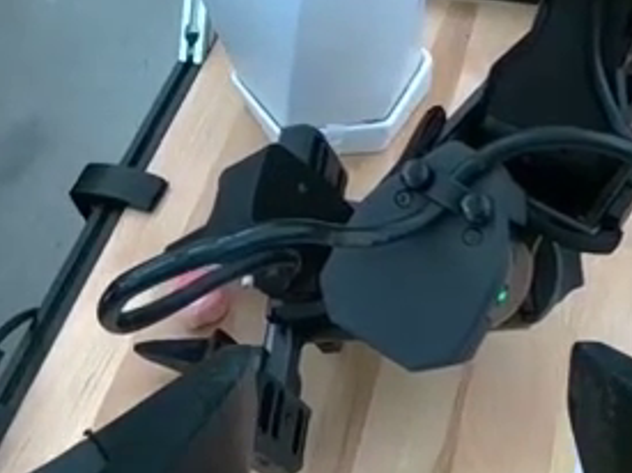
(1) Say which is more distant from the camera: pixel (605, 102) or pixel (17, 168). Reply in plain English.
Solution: Between pixel (605, 102) and pixel (17, 168), the more distant from the lens is pixel (17, 168).
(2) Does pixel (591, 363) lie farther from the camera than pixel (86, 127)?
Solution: no
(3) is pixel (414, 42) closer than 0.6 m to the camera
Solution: yes
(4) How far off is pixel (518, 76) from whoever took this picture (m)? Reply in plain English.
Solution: In camera coordinates, pixel (518, 76) has a depth of 0.293 m.
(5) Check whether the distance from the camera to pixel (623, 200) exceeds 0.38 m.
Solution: no
